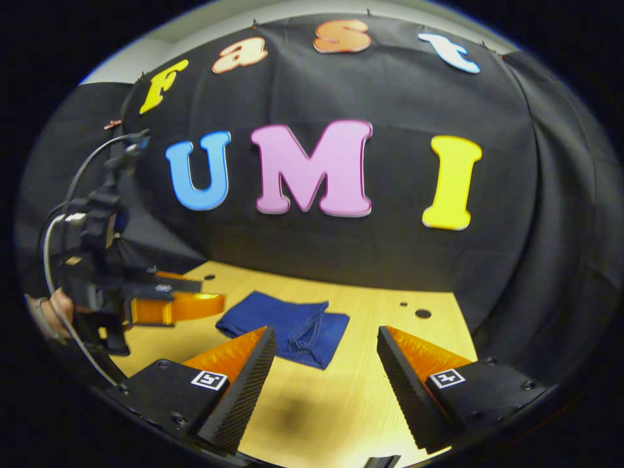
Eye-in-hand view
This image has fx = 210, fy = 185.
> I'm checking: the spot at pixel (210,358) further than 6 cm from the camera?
yes
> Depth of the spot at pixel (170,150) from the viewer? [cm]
around 60.7 cm
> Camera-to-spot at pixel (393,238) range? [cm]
around 57.6 cm
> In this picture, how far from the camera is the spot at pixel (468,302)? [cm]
around 58.3 cm
